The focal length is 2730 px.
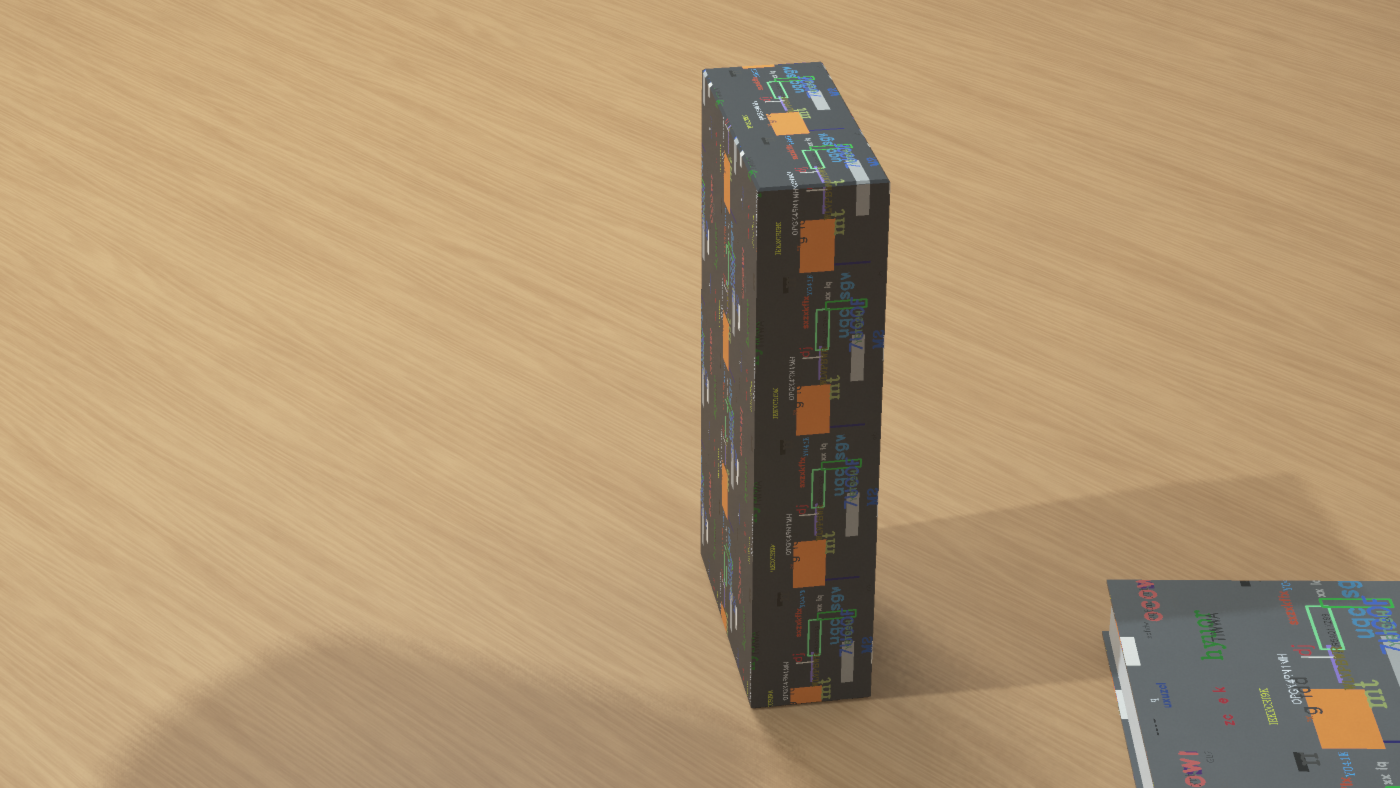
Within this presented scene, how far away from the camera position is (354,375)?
102.2cm

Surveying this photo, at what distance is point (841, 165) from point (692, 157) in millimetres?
442

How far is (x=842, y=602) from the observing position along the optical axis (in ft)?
2.687

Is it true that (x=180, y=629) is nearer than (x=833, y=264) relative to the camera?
No

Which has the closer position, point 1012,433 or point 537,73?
point 1012,433

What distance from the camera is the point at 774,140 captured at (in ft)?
2.555

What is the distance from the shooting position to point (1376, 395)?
1010 millimetres

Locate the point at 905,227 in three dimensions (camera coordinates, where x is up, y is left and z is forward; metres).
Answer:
(0.069, -0.086, 1.138)

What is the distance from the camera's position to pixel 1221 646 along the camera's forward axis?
827 mm

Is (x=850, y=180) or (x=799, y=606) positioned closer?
(x=850, y=180)

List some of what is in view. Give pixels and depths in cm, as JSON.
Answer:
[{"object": "box", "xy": [791, 378], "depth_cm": 77.9}]

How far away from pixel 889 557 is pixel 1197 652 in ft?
0.408

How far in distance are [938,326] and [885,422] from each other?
8.1 centimetres

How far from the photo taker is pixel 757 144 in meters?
0.776

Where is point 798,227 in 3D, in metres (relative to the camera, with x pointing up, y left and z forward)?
(0.046, -0.027, 0.757)

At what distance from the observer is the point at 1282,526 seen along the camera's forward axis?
3.044 ft

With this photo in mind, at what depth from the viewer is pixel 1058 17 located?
53.35 inches

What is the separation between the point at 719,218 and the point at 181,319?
32.2cm
